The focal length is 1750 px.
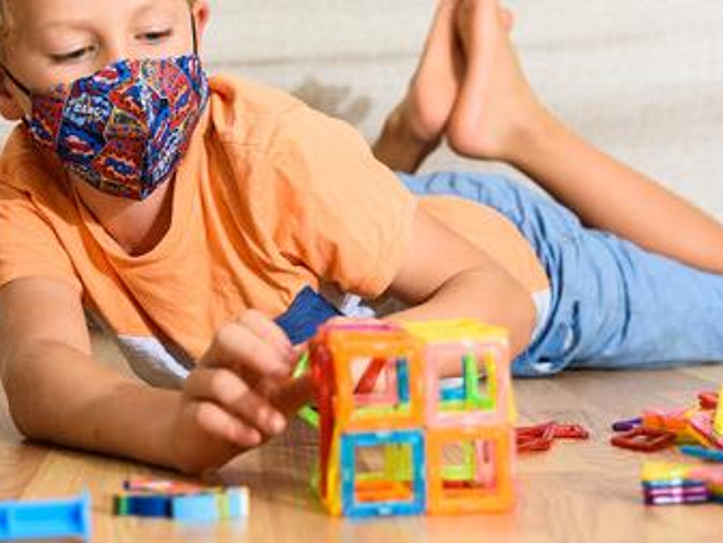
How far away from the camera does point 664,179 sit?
2031 mm

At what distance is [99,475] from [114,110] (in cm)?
26

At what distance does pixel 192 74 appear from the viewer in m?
1.20

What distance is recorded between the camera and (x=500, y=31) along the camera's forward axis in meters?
1.71

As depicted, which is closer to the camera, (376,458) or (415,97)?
(376,458)

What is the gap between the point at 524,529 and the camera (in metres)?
0.93

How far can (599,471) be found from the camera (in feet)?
3.58

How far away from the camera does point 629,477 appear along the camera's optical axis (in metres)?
1.07

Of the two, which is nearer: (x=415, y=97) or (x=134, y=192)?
(x=134, y=192)

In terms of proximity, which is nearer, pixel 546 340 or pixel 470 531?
pixel 470 531

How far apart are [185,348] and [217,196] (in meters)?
0.12

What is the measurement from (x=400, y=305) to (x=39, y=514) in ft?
1.83

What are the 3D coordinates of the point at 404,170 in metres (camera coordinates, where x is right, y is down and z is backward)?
(0.04, -0.10, -1.78)

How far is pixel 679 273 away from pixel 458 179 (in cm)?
23

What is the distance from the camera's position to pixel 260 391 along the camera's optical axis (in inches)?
37.6

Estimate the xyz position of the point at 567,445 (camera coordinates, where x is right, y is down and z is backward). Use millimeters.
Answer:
(137, 116, -1180)

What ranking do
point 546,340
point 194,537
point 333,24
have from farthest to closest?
point 333,24
point 546,340
point 194,537

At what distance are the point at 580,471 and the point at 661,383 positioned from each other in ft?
1.46

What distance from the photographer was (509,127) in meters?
1.66

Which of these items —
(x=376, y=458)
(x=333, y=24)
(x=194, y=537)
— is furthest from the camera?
(x=333, y=24)

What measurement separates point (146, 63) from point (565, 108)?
2.99 ft

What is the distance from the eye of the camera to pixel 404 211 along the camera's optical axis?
4.10 feet

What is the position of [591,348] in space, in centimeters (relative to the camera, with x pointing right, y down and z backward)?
(20, 7, -158)
